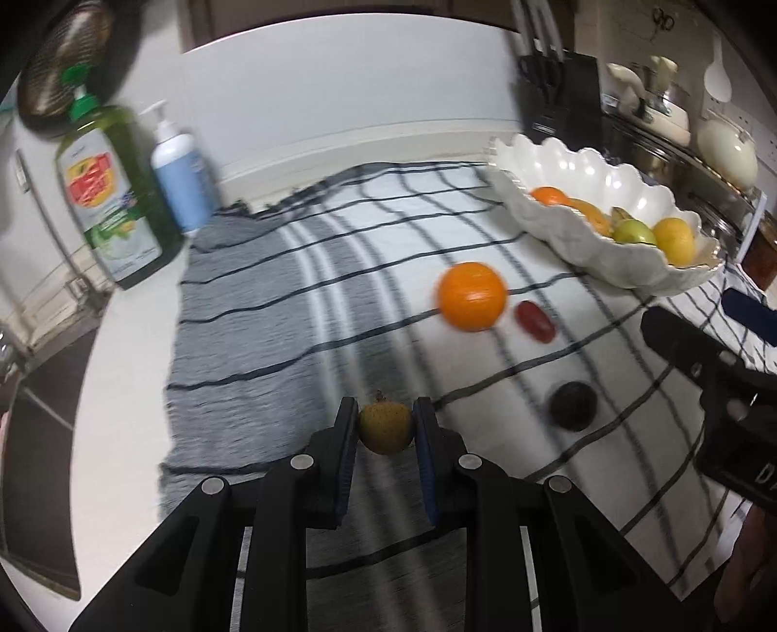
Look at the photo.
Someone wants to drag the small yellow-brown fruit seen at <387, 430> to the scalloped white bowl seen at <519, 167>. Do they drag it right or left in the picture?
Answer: right
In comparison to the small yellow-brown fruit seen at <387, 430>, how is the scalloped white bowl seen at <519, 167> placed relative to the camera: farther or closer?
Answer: farther
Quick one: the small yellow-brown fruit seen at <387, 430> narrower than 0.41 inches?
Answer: no
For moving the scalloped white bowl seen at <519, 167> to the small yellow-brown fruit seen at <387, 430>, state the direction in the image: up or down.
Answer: down
